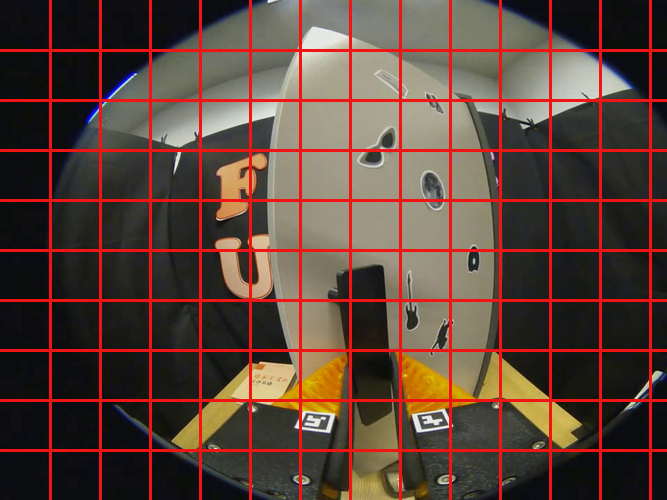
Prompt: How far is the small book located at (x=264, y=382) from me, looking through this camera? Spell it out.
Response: fifty-eight centimetres

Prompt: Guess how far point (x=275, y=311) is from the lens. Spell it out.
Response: eighty-five centimetres

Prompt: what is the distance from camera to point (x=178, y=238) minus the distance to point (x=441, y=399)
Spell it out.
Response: eighty-six centimetres

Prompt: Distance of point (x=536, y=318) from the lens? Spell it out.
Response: seventy centimetres

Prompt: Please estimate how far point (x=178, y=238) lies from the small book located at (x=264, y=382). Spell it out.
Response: eighty-three centimetres

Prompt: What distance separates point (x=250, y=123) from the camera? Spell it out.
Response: eighty-four centimetres

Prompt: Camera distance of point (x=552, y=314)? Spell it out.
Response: sixty-three centimetres

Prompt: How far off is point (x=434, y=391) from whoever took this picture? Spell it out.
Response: eight centimetres

